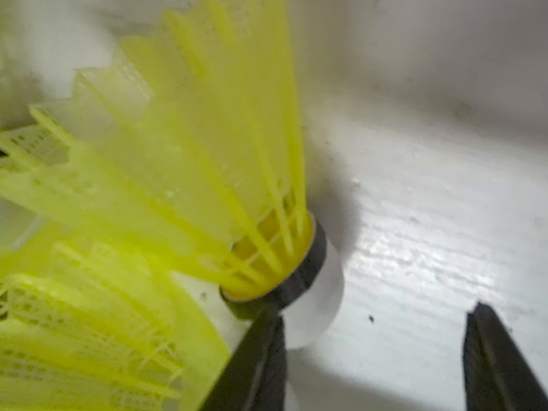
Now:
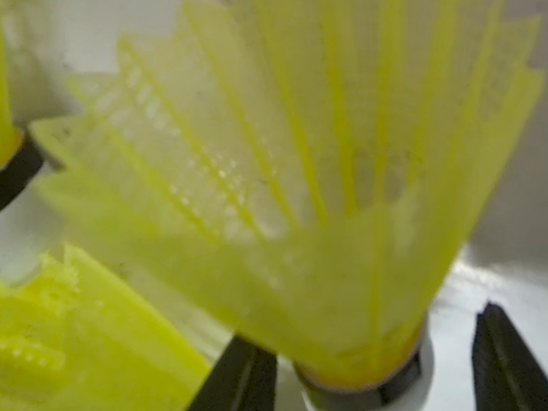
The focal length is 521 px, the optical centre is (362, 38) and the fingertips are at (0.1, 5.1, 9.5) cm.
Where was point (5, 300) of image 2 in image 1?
[12, 256]
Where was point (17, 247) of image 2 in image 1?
[5, 213]
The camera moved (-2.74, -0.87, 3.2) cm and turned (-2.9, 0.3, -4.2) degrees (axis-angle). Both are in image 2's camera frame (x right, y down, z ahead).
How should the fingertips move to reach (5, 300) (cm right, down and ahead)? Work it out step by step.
Match in image 1: (12, 256)
Lens distortion: small
With the camera's turn undone = (12, 256) rotated by (2.9, -0.3, 4.2) degrees = (1, 201)
Shift in y = 201 − 300 = -99 px
Pixels from centre = 201 − 38 = 163 px
Depth = (focal length × move down − pixels from centre × move ahead) ÷ shift = (521 × (-0.87) − 163 × 3.2) ÷ (-99) = (-453.27 − 521.6) ÷ (-99) = -974.87 ÷ (-99) = 9.8 cm
Right of the camera ≈ -6.8 cm
Down from the camera ≈ 4.6 cm
From the fingertips = (right, down, depth) − fingertips = (-6.8, 4.6, 9.8) − (0.1, 5.1, 9.5) = (-6.9, -0.5, 0.3) cm
Between the fingers? no
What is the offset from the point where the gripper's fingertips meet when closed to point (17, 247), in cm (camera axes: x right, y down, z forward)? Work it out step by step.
Match in image 1: (5, 213)
Lens distortion: small
With the camera's turn undone = (5, 213) rotated by (2.9, -0.3, 4.2) degrees = (-5, 158)
Shift in y = 158 − 247 = -89 px
Pixels from centre = 158 − 38 = 120 px
Depth = (focal length × move down − pixels from centre × move ahead) ÷ shift = (521 × (-0.87) − 120 × 3.2) ÷ (-89) = (-453.27 − 384) ÷ (-89) = -837.27 ÷ (-89) = 9.4 cm
Right of the camera ≈ -6.2 cm
Down from the camera ≈ 3.5 cm
From the fingertips = (right, down, depth) − fingertips = (-6.2, 3.5, 9.4) − (0.1, 5.1, 9.5) = (-6.3, -1.6, -0.1) cm
Between the fingers? no
